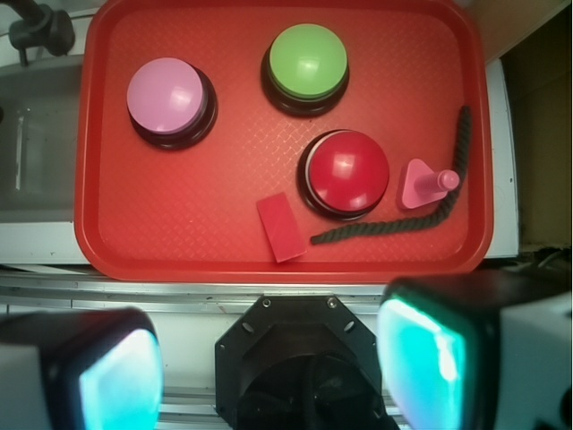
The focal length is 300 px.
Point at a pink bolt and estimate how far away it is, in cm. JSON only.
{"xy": [428, 184], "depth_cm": 26.9}
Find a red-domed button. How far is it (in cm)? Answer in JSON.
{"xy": [347, 170], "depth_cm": 25.8}
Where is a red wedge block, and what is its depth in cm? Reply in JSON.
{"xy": [280, 227], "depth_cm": 28.3}
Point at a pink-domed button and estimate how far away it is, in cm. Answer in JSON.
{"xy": [166, 94], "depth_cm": 25.5}
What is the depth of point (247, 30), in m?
0.295
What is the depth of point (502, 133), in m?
0.300
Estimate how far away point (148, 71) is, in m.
0.256
